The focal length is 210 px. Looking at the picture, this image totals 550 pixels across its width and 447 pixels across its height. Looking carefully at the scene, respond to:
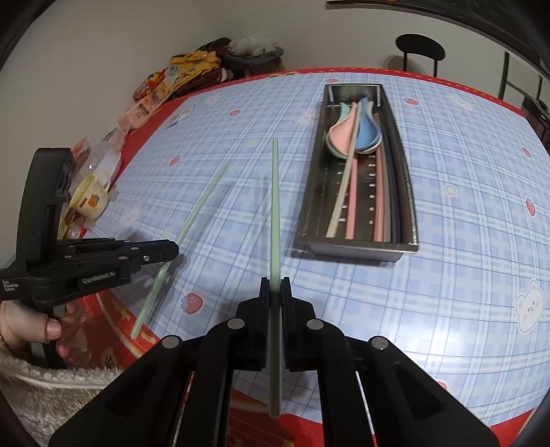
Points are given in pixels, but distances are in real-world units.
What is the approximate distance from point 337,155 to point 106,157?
0.57 m

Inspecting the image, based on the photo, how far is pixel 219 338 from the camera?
69mm

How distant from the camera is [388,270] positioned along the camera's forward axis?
0.538 ft

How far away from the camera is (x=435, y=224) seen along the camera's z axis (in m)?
0.17

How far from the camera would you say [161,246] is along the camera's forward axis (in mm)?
174

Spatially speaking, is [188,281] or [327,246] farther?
[188,281]

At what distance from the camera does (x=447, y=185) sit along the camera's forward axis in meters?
0.18

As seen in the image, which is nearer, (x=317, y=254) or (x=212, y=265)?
(x=317, y=254)

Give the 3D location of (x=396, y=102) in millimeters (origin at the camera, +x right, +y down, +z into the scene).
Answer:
(212, -218, 273)

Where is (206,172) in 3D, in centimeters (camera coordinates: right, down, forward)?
(-10.6, -8.8, 31.1)

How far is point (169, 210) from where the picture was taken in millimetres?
294

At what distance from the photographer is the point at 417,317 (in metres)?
0.14

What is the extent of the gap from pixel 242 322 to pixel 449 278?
0.594ft

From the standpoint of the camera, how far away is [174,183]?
329 mm

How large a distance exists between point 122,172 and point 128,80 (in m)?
0.57

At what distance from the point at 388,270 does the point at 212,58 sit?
112.0 cm

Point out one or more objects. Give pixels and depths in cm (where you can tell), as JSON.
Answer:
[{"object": "black chair", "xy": [419, 47]}, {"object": "yellow-rimmed mug", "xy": [91, 194]}, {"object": "long metal tray", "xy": [408, 220], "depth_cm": 14.1}]

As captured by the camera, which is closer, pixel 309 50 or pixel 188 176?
pixel 188 176
